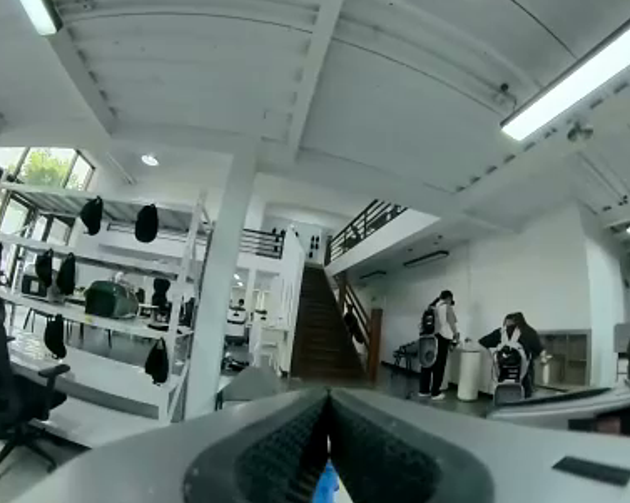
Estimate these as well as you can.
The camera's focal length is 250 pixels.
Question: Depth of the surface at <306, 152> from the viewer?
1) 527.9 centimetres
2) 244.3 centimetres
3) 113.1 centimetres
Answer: 2

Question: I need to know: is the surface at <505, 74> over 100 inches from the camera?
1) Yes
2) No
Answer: 2

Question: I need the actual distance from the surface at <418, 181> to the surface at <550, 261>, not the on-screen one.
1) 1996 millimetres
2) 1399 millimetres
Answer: 1

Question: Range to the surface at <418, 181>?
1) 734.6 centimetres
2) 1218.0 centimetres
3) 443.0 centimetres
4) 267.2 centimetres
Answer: 4

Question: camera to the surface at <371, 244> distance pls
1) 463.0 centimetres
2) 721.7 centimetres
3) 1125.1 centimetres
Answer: 1

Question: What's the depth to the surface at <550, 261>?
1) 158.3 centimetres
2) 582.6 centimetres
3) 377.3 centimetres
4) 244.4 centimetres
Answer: 4

